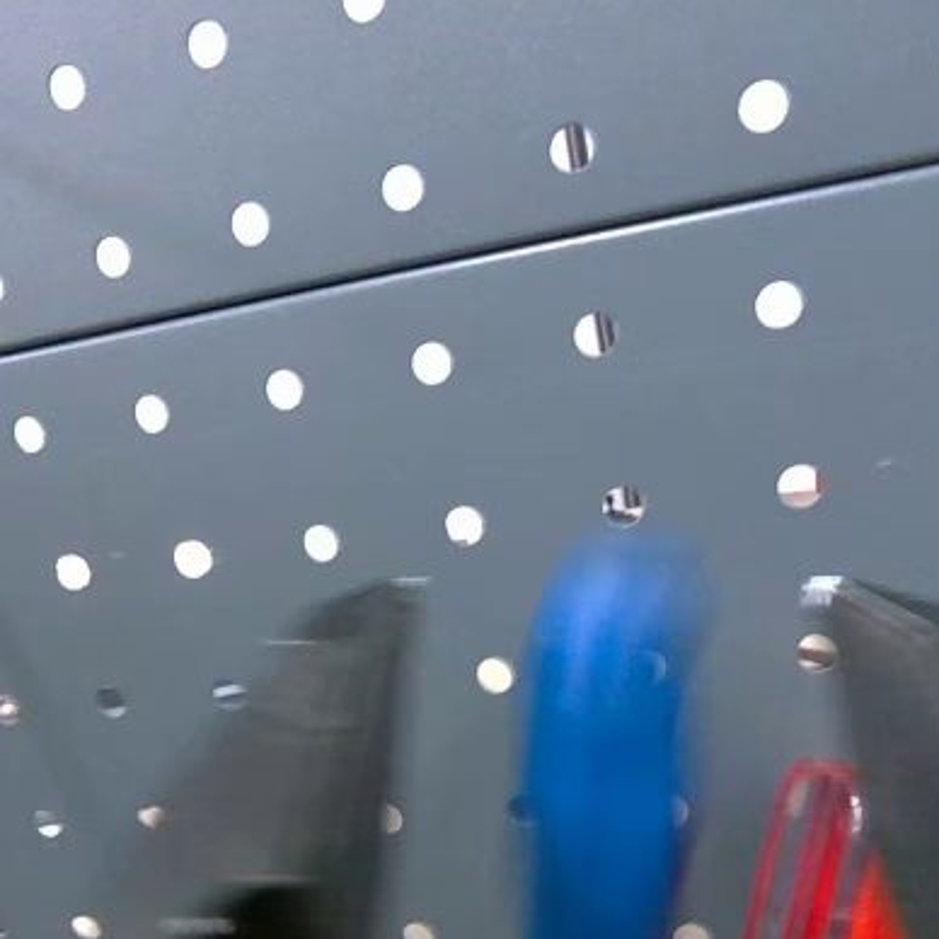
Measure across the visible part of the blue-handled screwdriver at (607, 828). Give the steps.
Actual span ≈ 1.7 cm
Edges: (522, 824), (687, 832)
Span in pixels = sqrt((687 - 522)^2 + (832 - 824)^2) = 165 px
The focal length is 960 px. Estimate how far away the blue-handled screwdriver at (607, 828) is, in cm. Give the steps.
Distance from the camera = focal length * actual span / span in pixels = 960 * 1.7 / 165 = 9.9 cm
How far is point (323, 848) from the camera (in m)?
0.066
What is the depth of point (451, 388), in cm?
15.0
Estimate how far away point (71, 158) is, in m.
0.158
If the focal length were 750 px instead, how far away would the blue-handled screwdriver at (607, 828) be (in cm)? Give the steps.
Distance from the camera = focal length * actual span / span in pixels = 750 * 1.7 / 165 = 7.7 cm
